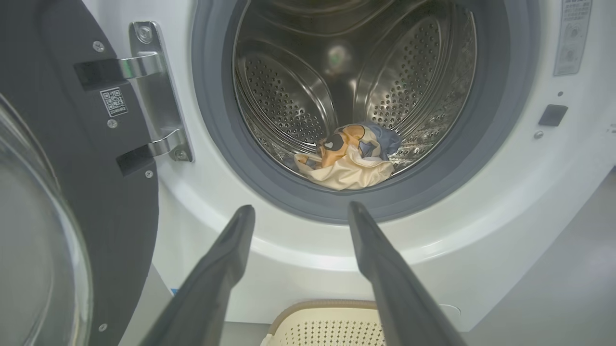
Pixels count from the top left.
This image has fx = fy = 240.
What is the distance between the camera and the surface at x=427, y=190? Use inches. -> Around 11.6 in.
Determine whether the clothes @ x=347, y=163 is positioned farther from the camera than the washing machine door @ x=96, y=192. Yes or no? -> yes
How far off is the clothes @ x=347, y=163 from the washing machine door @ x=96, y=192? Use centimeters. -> About 29.7 cm, straight-line.
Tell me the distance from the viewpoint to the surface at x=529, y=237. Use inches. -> It's about 12.1 in away.
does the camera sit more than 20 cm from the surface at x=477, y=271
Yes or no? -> yes
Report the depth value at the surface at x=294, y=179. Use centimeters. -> Approximately 35.0 cm.
